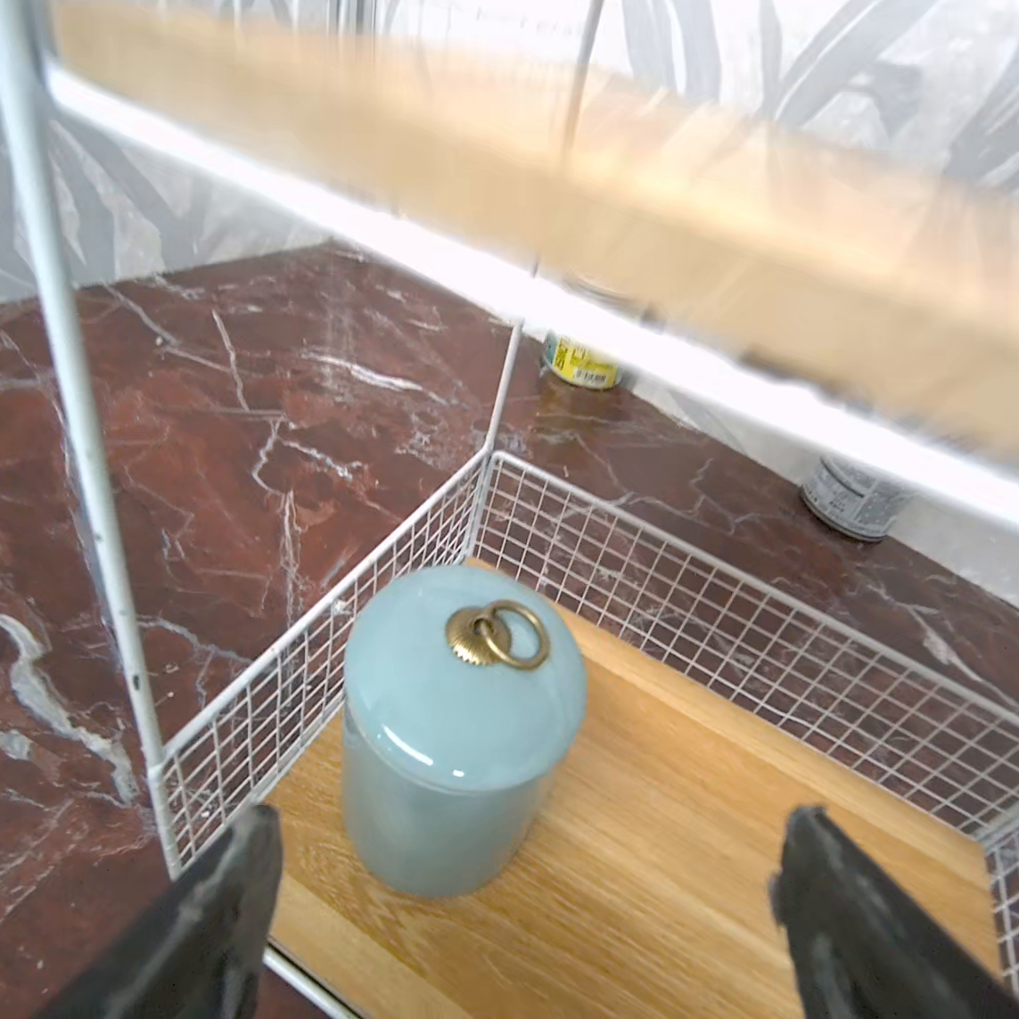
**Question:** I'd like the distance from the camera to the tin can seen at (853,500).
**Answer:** ~47.1 cm.

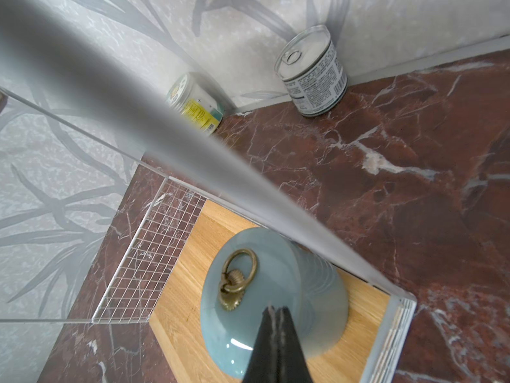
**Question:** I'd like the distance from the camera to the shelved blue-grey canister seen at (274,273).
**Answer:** ~12.8 cm.

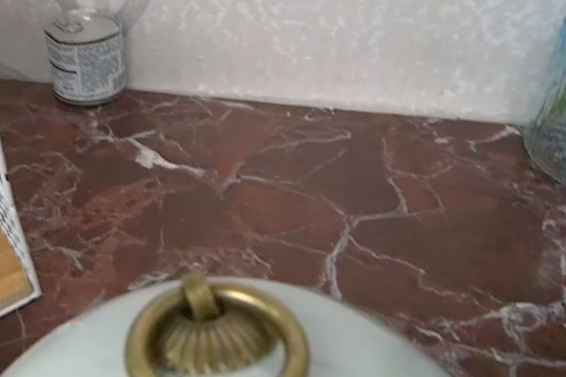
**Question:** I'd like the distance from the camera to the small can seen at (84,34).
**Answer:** ~56.1 cm.

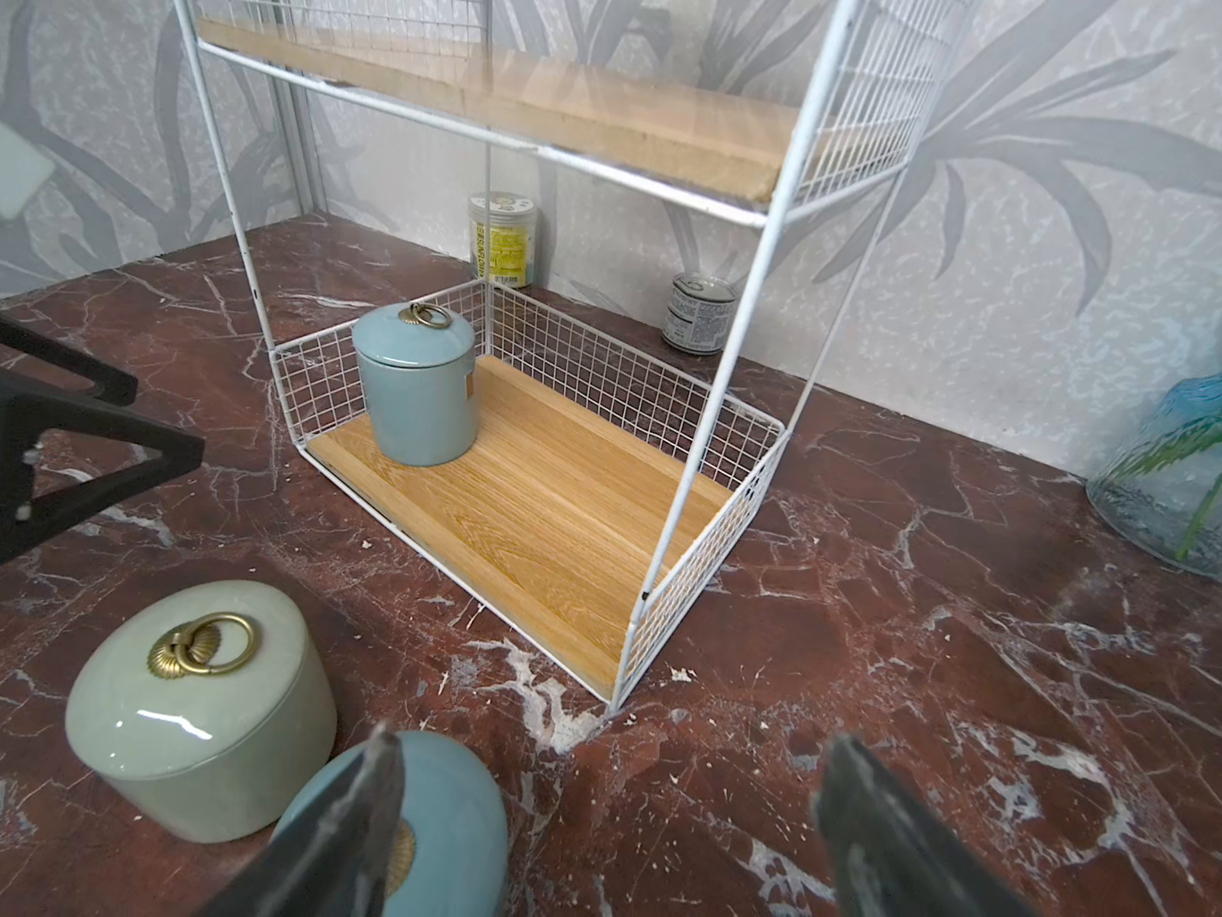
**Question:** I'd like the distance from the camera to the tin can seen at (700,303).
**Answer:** ~56.2 cm.

